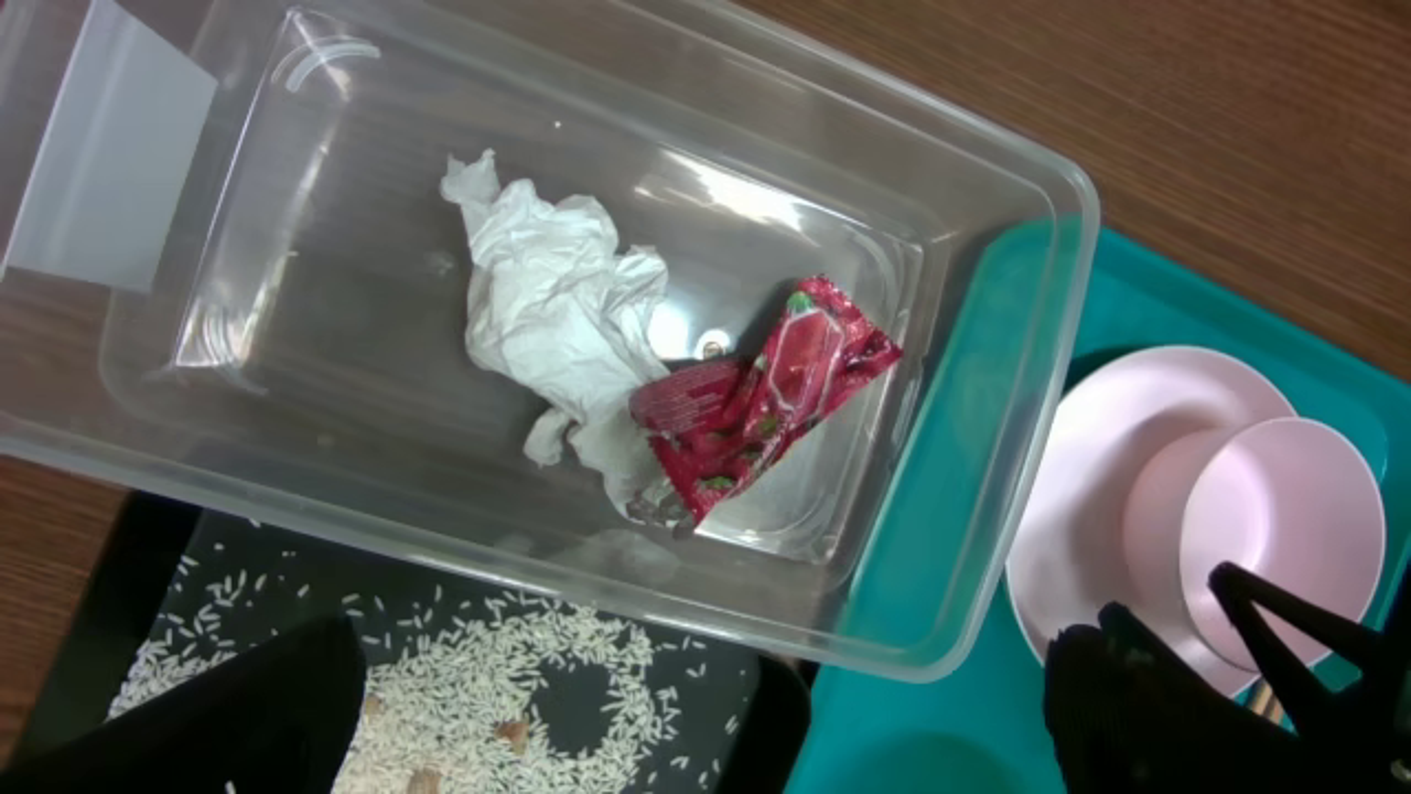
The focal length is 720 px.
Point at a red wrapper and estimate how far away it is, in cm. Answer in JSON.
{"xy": [733, 409], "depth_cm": 29.4}
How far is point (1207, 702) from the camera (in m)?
0.070
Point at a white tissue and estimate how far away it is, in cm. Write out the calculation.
Pixel: (561, 301)
Edge pixels: (466, 347), (649, 318)
Size in pixels = √((649 − 466)² + (347 − 318)²) = 185 px
Actual size ≈ 7.1 cm
Depth = focal length × actual size ÷ size in pixels = 720 × 7.1 ÷ 185 = 27.6 cm
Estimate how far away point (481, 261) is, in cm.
26.2
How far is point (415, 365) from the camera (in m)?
0.303
